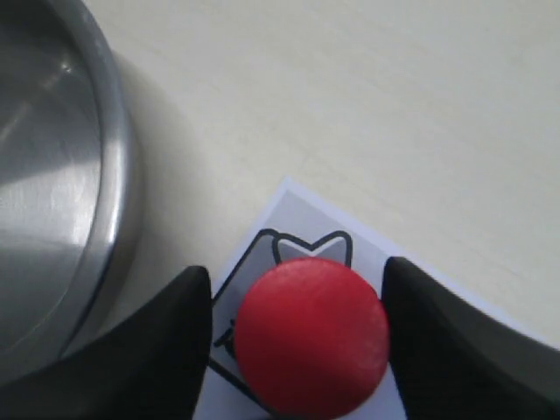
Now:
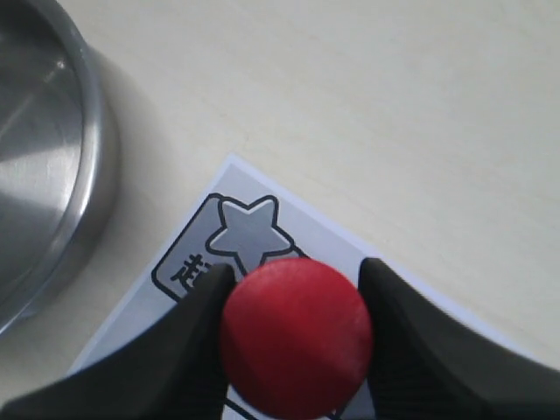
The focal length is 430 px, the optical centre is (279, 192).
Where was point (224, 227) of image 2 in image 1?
hidden
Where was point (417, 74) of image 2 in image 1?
[522, 73]
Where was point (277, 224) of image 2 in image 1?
[351, 267]
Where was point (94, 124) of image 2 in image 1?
[118, 140]
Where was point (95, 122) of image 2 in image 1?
[119, 137]
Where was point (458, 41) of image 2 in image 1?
out of view
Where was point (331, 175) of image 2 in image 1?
[418, 203]
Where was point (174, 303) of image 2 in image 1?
[219, 376]
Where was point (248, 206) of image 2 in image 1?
[311, 246]
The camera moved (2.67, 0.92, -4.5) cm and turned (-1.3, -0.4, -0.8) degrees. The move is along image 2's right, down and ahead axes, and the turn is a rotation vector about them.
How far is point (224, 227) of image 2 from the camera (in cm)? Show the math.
In image 1: hidden, so can't triangulate
Depth by eye ~ 19.7 cm
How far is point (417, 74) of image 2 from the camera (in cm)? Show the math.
In image 1: (522, 73)
Lens distortion: small
Corrected for the turn = (522, 73) rotated by (1.3, 0.4, 0.8) degrees = (529, 65)
Parallax in x = 529 - 417 = 112 px
Pixels from centre = 529 - 279 = 250 px
Depth = (focal length * move right - pixels from centre * move ahead) / parallax = (430 * 2.67 - 250 * (-4.5)) / 112 = (1148.1 - (-1125)) / 112 = 2273.1 / 112 = 20.3 cm
